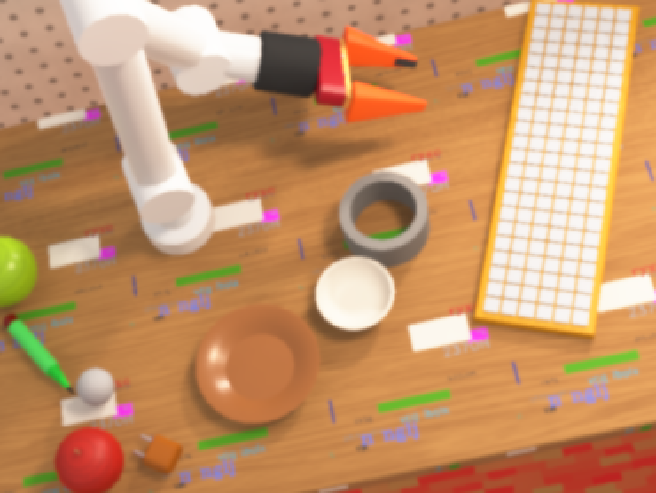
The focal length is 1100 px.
Range to the plate @ 257,364?
(1) 1.89 meters
(2) 0.81 meters
(3) 1.24 meters
(4) 2.89 meters
(3)

Depth to the surface at 249,398, please.
(1) 0.79 meters
(2) 1.22 meters
(2)

What is the distance between the camera and the keyboard @ 559,169?
(1) 2.01 meters
(2) 1.29 meters
(2)

how about the ball @ 94,387, is it farther than 0.66 meters from the camera
(1) No
(2) Yes
(2)

Along the viewing direction, how far away is the surface at 233,86?
(1) 2.44 meters
(2) 1.42 meters
(3) 4.22 meters
(2)

Determine the distance from the plate @ 257,364 to the ball @ 94,387.
(1) 0.78 meters
(2) 0.19 meters
(3) 0.38 meters
(2)

The surface at 538,4 and the surface at 171,453: which of them is farther from the lens?
(1) the surface at 171,453
(2) the surface at 538,4
(2)

Camera-to-surface at 557,89 range?
(1) 0.66 meters
(2) 0.33 meters
(3) 0.16 meters
(4) 1.33 meters
(4)

